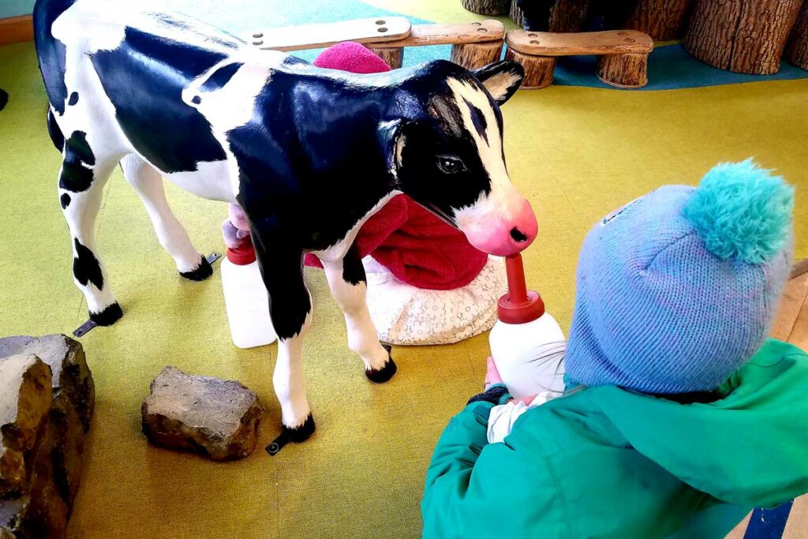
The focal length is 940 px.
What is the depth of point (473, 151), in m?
1.178
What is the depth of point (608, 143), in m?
2.556
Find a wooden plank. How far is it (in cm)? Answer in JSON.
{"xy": [331, 33], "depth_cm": 266.3}
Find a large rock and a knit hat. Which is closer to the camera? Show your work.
Large rock: pixel (202, 415), depth ≈ 162.0 cm
Knit hat: pixel (682, 283), depth ≈ 96.6 cm
Depths: 96.6 < 162.0
Closer: knit hat
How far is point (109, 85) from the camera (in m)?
1.421
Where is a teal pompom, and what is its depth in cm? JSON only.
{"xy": [742, 211], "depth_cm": 93.2}
